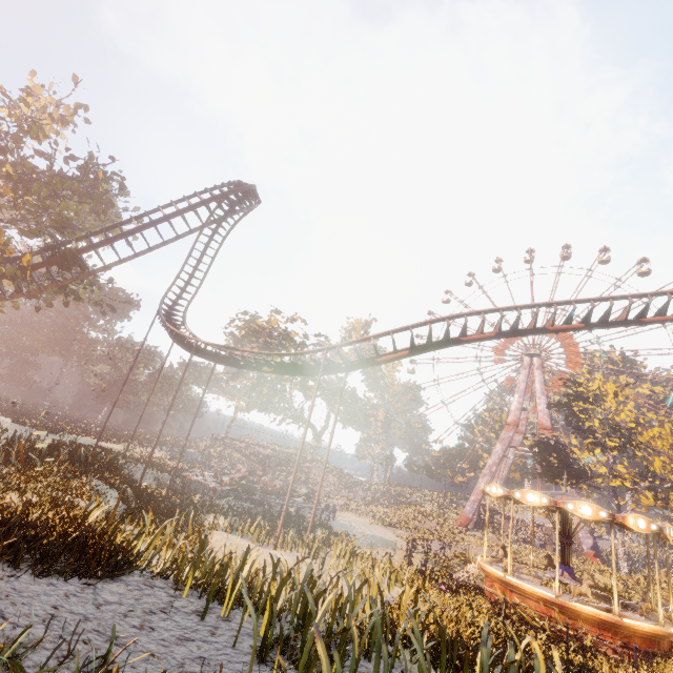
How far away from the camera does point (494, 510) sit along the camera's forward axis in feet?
155

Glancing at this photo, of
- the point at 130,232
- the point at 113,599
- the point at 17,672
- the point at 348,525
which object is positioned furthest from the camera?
the point at 348,525

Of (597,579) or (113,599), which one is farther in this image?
(597,579)

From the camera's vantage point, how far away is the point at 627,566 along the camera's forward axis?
30.7 meters

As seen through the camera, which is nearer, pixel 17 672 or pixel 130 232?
pixel 17 672

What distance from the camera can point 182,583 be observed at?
20.8 ft

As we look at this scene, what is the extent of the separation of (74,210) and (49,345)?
58.2 m

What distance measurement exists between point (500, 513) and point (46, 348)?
79.7m

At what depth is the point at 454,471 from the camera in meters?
71.5

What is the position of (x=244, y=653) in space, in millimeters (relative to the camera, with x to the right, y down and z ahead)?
(-1181, 4071, 4320)

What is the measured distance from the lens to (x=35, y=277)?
63.5 ft

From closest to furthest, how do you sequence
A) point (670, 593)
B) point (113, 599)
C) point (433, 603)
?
point (113, 599) < point (433, 603) < point (670, 593)

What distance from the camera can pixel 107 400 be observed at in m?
57.7

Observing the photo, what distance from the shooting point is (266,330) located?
56.5 m

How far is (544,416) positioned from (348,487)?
33586mm

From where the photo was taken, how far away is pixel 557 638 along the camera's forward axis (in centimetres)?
1312

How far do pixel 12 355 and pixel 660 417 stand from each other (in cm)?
10929

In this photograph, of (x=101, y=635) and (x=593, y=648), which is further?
(x=593, y=648)

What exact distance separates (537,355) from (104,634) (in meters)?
59.6

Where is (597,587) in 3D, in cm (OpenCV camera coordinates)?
(1400, 1344, 1803)

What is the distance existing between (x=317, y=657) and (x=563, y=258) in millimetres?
70399

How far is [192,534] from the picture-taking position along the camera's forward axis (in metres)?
14.4

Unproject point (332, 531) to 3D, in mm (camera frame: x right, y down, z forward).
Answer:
(-250, 13242, 22844)
